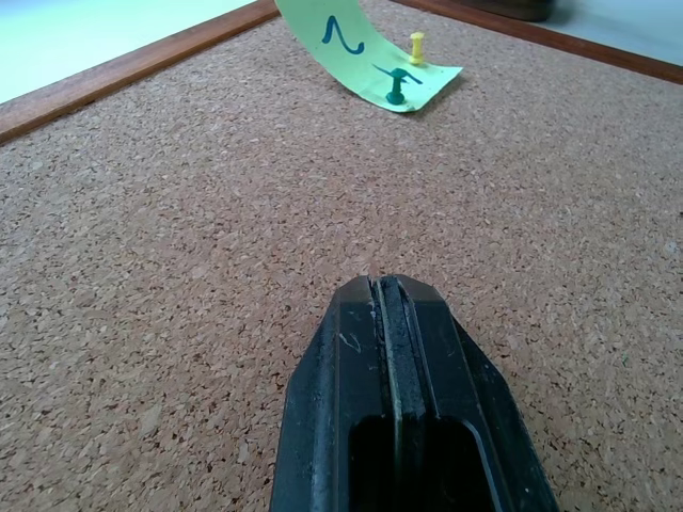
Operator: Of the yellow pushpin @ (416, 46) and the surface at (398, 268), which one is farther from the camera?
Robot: The yellow pushpin @ (416, 46).
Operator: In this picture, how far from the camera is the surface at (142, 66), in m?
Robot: About 0.181 m.
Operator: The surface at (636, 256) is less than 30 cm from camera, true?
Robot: Yes.
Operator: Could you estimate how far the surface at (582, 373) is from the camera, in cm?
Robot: About 10.3 cm.
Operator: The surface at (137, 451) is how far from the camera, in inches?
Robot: About 3.3 in.
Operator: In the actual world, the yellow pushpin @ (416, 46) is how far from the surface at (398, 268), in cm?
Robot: About 13.5 cm.
